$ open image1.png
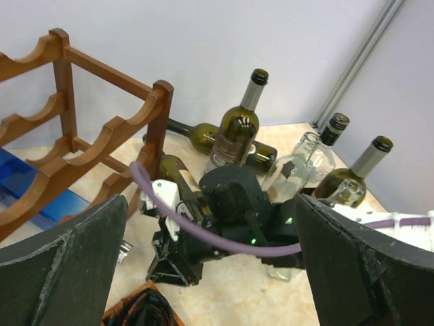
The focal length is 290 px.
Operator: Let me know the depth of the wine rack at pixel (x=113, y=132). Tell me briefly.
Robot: Approximately 36 centimeters.
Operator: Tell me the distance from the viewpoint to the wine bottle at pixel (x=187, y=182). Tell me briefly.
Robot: Estimated at 58 centimeters.
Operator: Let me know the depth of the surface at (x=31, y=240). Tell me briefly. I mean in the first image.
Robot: Somewhere near 9 centimeters.
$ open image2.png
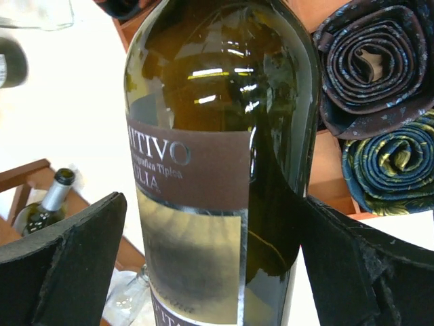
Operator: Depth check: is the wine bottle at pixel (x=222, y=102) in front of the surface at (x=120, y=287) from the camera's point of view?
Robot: yes
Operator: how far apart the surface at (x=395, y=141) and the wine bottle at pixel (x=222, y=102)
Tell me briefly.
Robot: Somewhere around 22 centimeters.
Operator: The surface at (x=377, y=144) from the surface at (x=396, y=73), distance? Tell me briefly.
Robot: The distance is about 6 centimeters.
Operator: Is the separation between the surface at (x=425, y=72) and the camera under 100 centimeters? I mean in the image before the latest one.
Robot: yes
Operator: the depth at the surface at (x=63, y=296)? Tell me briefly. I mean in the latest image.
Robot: Depth: 9 centimeters.
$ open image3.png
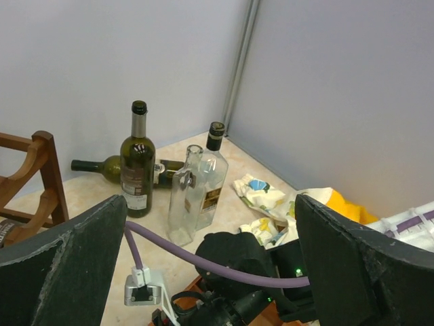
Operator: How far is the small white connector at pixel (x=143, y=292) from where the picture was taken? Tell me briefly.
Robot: Its depth is about 32 centimeters.
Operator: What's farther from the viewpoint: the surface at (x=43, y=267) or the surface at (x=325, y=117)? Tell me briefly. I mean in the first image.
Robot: That would be the surface at (x=325, y=117).
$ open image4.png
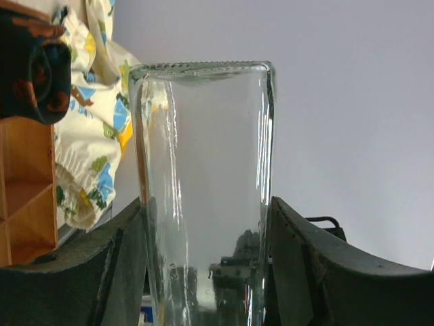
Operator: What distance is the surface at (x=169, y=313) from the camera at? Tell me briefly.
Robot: Depth: 13 centimeters.
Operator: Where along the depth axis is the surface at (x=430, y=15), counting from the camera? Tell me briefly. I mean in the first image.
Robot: Depth: 71 centimeters.
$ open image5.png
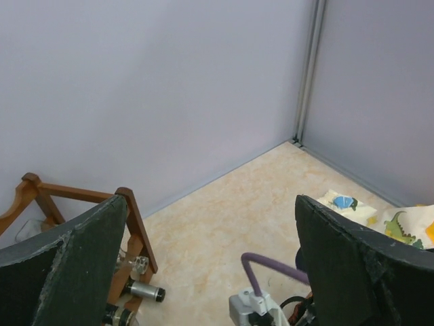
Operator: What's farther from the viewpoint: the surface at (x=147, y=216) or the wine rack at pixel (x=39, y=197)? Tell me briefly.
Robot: The surface at (x=147, y=216) is further.
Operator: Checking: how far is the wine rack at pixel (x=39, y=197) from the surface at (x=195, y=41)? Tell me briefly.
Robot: About 47 centimeters apart.
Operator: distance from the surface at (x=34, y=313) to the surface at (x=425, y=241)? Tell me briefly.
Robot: My estimate is 74 centimeters.
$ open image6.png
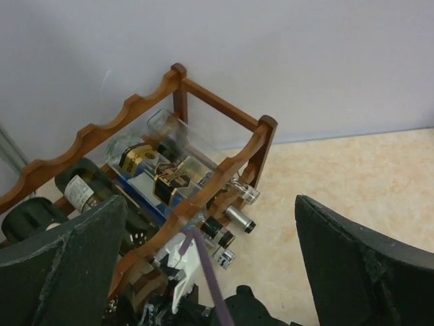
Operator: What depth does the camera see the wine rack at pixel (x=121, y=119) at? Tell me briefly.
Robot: About 50 centimeters.
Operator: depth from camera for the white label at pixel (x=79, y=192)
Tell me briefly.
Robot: It's about 47 centimeters away.
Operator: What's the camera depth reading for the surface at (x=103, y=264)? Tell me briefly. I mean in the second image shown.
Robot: 12 centimeters or so.
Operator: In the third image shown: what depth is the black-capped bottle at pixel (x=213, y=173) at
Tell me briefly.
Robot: About 60 centimeters from the camera.
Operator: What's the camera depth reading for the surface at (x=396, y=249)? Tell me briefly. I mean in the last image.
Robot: Maybe 8 centimeters.
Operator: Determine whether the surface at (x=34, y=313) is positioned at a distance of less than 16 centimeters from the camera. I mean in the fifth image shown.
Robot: yes
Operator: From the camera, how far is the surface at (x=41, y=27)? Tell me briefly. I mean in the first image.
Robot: Roughly 49 centimeters from the viewpoint.
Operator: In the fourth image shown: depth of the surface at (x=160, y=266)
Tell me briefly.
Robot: Close to 12 centimeters.
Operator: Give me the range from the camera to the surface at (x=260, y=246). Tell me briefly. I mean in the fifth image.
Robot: The depth is 73 centimeters.
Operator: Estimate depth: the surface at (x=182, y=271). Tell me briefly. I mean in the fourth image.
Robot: Its depth is about 12 centimeters.
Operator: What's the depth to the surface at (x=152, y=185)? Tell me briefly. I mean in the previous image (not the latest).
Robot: It's roughly 79 centimeters from the lens.
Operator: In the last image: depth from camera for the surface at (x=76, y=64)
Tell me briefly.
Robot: Roughly 53 centimeters from the viewpoint.
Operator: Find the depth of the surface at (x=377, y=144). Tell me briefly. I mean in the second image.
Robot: Close to 25 centimeters.
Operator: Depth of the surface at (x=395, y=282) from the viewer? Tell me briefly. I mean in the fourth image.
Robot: That's 5 centimeters.
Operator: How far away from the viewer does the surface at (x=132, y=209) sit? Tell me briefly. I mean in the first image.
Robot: Maybe 57 centimeters.
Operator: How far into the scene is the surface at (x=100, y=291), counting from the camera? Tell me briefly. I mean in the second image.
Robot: Estimated at 11 centimeters.
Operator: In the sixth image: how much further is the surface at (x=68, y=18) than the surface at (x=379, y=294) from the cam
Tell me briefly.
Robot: My estimate is 39 centimeters.
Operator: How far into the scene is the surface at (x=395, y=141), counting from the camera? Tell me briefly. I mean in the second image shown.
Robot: Estimated at 25 centimeters.
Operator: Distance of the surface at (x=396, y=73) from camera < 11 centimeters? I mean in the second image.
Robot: no
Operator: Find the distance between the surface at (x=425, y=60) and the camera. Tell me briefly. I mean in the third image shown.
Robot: Looks like 63 centimeters.
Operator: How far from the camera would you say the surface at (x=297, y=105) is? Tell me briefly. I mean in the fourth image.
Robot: 76 centimeters, roughly.
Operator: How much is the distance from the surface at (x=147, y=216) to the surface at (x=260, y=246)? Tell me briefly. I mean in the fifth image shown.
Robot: Around 32 centimeters, point to point.
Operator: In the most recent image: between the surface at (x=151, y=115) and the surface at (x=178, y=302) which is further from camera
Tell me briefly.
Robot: I'd go with the surface at (x=151, y=115).
